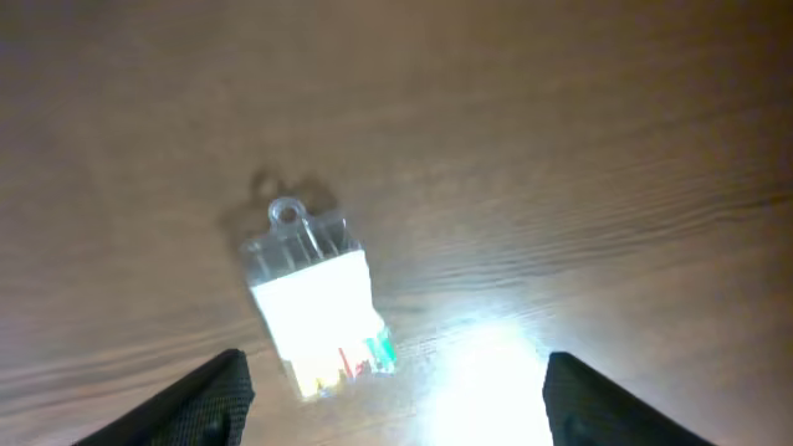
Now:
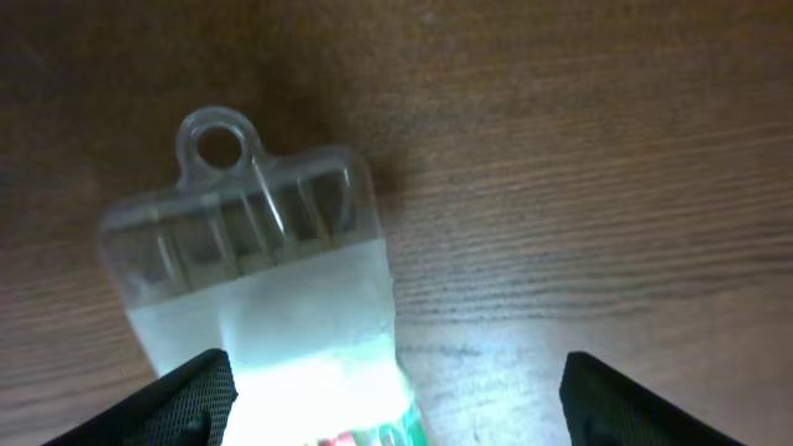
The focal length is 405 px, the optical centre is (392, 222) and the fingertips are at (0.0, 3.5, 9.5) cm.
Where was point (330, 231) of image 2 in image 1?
[338, 248]
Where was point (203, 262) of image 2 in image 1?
[279, 266]
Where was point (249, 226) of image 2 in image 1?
[300, 248]
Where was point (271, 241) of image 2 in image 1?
[310, 254]
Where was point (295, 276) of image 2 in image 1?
[320, 270]
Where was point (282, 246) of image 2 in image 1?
[320, 258]
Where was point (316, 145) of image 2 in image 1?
[329, 210]
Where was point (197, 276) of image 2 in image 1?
[276, 272]
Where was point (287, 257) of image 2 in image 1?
[317, 261]
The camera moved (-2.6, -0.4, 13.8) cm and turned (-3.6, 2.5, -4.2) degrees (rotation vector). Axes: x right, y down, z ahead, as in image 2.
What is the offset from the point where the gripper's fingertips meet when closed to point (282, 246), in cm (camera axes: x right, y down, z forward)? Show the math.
Match in image 1: (320, 258)
Lens distortion: small
Without the rotation = (320, 258) rotated by (3.6, -2.5, 4.2) degrees = (300, 227)
Shift in y = 227 - 246 = -19 px
Pixels from centre = 227 - 222 = 5 px
Depth = (focal length * move down - pixels from centre * move ahead) / shift = (405 * (-0.4) - 5 * 13.8) / (-19) = (-162 - 69) / (-19) = -231 / (-19) = 12.2 cm
Right of the camera = (x - centre x) * depth / focal length = (282 - 392) * 12.2 / 405 = -3.3 cm
Down from the camera = (y - centre y) * depth / focal length = (246 - 222) * 12.2 / 405 = 0.7 cm
Offset = (right, down, depth) - fingertips = (-3.3, 0.7, 12.2) - (0.0, 3.5, 9.5) = (-3.3, -2.8, 2.7) cm
If I closed now, would that point be between the fingertips? no
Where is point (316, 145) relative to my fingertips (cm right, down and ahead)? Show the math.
Match in image 1: (329, 210)
Lens distortion: small
Without the rotation = (329, 210) rotated by (3.6, -2.5, 4.2) degrees = (312, 179)
Shift in y = 179 - 145 = 34 px
Pixels from centre = 179 - 222 = -43 px
Depth = (focal length * move down - pixels from centre * move ahead) / shift = (405 * (-0.4) - (-43) * 13.8) / 34 = (-162 - (-593.4)) / 34 = 431.4 / 34 = 12.7 cm
Right of the camera = (x - centre x) * depth / focal length = (316 - 392) * 12.7 / 405 = -2.4 cm
Down from the camera = (y - centre y) * depth / focal length = (145 - 222) * 12.7 / 405 = -2.4 cm
Offset = (right, down, depth) - fingertips = (-2.4, -2.4, 12.7) - (0.0, 3.5, 9.5) = (-2.4, -5.9, 3.2) cm
If I closed now, would that point be between the fingertips? no
